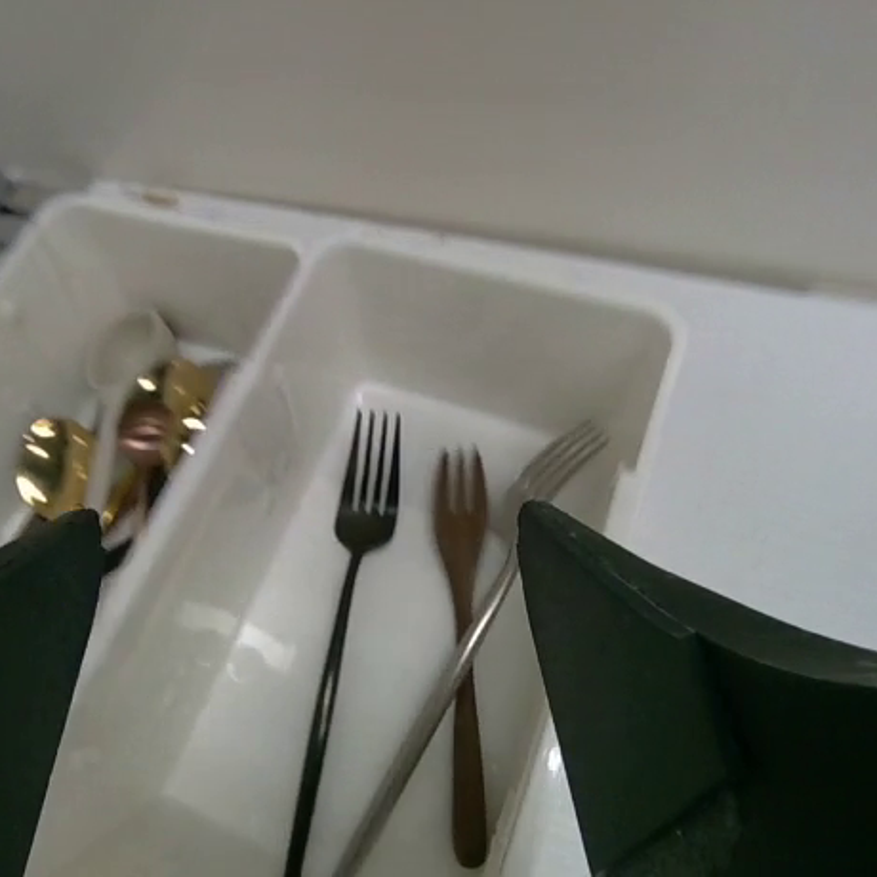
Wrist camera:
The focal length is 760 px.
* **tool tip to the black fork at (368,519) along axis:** 9.5 centimetres.
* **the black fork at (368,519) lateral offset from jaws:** 2.0 centimetres right.
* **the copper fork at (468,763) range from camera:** 27.2 centimetres.
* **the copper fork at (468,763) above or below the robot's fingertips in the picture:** Below.
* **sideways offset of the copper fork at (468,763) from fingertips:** 5.3 centimetres right.
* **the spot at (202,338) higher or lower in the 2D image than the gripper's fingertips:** Higher.
